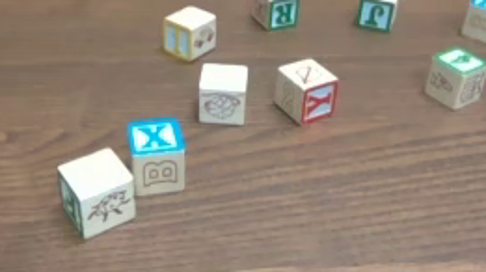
[request] Planning a pinch grasp on the cube near (94, 176): how wide is it?
1) 173 mm
2) 39 mm
3) 105 mm
4) 64 mm
[reply] 2)
